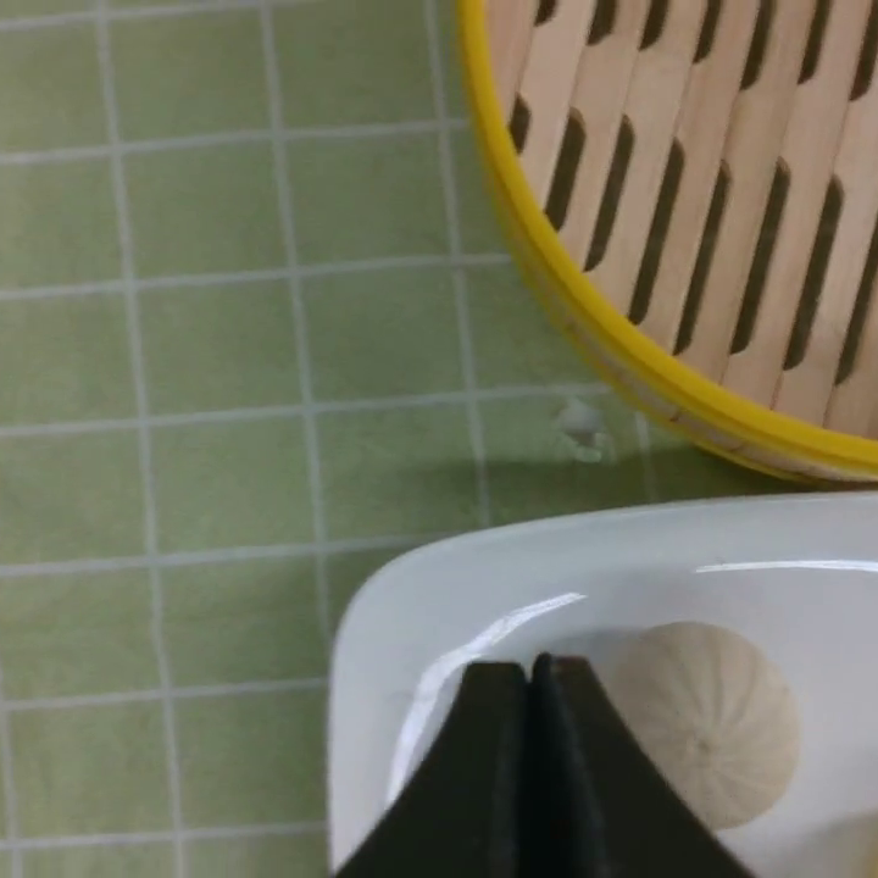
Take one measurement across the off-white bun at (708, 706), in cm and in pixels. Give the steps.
Physical size: about 5.0 cm
Opposite edges: (655, 628), (774, 802)
Size in pixels = sqrt((774 - 655)^2 + (802 - 628)^2) = 211 px
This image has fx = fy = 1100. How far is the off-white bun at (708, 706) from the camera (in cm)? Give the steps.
Distance = focal length * physical size / size in pixels = 1100 * 5.0 / 211 = 26.1 cm
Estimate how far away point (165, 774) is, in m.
0.315
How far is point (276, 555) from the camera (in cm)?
31.7
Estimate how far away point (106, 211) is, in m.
0.323
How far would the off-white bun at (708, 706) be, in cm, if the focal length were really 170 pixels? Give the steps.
Distance = focal length * physical size / size in pixels = 170 * 5.0 / 211 = 4.0 cm
